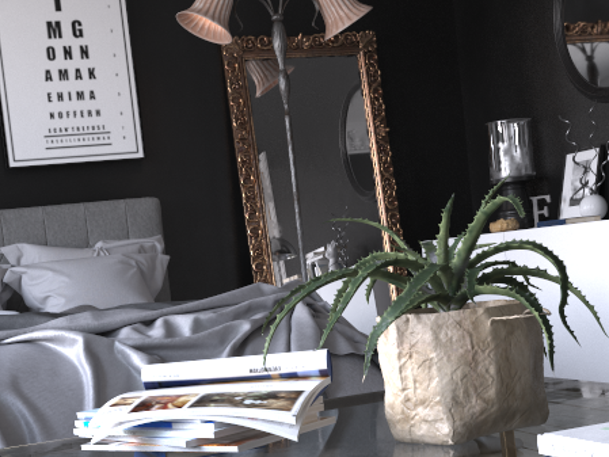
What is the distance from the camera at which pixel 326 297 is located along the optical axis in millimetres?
7178

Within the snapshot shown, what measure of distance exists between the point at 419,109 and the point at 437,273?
19.4ft

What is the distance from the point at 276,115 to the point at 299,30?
0.56m

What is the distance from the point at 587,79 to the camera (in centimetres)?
646

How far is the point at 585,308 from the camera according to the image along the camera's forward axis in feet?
18.1

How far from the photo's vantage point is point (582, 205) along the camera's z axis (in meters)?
5.99

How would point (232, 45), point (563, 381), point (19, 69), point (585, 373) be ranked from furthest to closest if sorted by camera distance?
point (232, 45), point (19, 69), point (585, 373), point (563, 381)

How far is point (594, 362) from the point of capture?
18.0 ft

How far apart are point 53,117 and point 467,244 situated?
5.34 m

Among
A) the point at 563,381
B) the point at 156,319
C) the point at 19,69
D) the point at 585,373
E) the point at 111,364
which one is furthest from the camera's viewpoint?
the point at 19,69

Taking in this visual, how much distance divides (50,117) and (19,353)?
2839 millimetres

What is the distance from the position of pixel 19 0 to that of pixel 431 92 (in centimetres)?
257

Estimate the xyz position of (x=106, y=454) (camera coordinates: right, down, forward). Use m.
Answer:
(-0.33, 0.38, 1.98)

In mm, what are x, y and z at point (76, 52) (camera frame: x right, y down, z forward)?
(-1271, -974, 6846)

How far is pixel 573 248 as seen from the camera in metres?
5.59

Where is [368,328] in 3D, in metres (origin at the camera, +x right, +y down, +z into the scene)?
(0.38, 0.61, 7.24)

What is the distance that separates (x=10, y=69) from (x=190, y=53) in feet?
3.45

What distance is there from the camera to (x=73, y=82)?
6.83m

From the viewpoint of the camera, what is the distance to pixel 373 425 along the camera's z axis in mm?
1999

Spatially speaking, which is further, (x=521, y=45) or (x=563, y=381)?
(x=521, y=45)

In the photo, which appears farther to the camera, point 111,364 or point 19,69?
point 19,69

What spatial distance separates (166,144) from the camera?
278 inches

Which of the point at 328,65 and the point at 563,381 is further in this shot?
the point at 328,65
